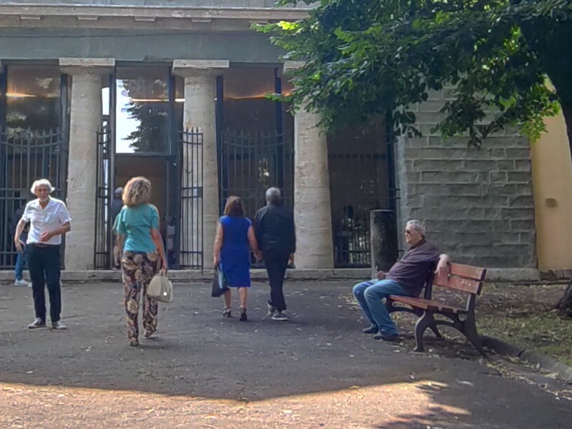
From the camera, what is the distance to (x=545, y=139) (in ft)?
70.1

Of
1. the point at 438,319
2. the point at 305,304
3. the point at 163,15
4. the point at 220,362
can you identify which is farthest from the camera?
the point at 163,15

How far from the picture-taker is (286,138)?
23.6m

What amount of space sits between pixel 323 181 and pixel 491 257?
13.0ft

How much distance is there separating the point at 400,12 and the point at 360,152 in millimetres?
10611

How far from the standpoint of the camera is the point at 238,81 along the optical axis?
81.6 ft

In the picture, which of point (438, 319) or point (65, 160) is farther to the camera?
point (65, 160)

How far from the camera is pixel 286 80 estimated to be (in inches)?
862

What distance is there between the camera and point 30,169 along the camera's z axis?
20.9 m

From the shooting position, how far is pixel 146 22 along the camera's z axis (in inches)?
803

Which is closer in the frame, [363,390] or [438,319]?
[363,390]

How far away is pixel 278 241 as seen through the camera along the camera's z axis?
41.8 ft

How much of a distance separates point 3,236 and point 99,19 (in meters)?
5.09

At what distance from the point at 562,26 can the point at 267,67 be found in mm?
11232

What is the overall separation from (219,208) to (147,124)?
15.4ft

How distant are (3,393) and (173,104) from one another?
14.1m

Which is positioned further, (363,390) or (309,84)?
(309,84)

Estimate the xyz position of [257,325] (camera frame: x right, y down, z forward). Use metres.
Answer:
(-0.36, 1.36, 12.03)

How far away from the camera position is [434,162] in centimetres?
2126

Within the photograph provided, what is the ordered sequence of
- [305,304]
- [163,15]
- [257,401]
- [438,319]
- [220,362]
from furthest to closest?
[163,15] > [305,304] > [438,319] > [220,362] > [257,401]

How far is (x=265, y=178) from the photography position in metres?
22.9

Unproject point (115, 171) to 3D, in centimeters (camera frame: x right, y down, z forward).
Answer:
(-415, -105, 2309)

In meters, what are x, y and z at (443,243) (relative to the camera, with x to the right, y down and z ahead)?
(3.40, 0.59, 21.07)
